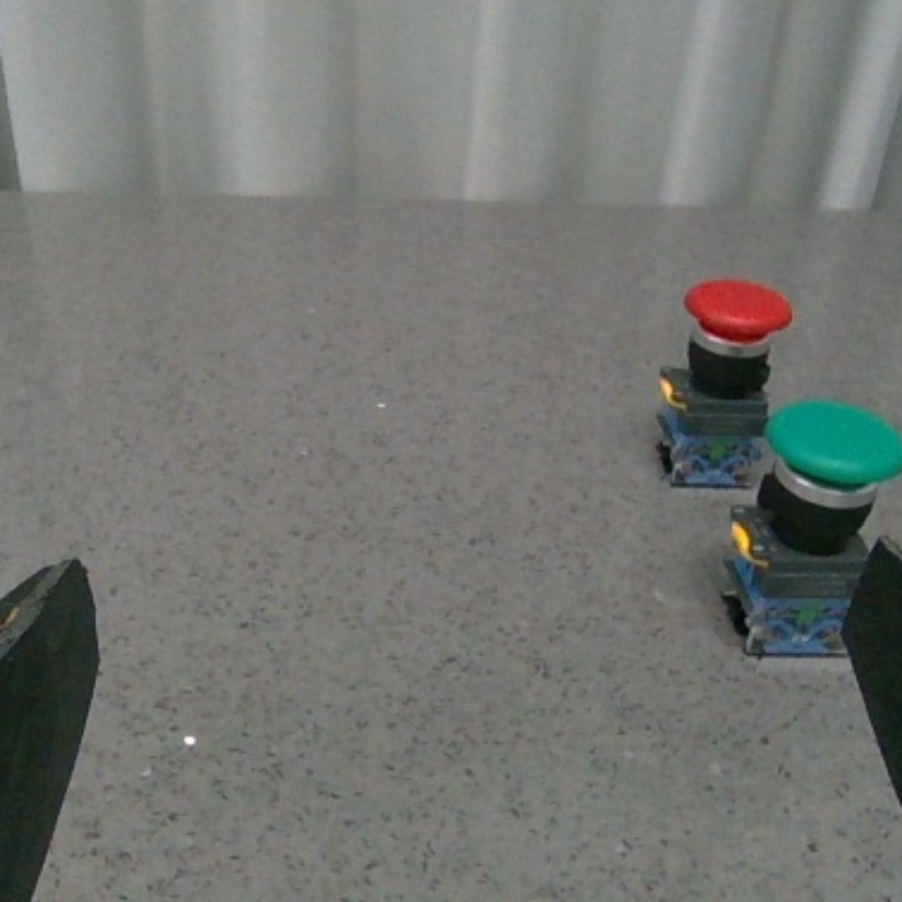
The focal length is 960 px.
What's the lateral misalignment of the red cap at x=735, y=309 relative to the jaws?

It comes to 4.9in to the right.

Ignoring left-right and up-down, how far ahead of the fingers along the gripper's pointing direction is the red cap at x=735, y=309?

Approximately 9.3in.

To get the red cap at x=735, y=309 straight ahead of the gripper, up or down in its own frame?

The gripper should go down.

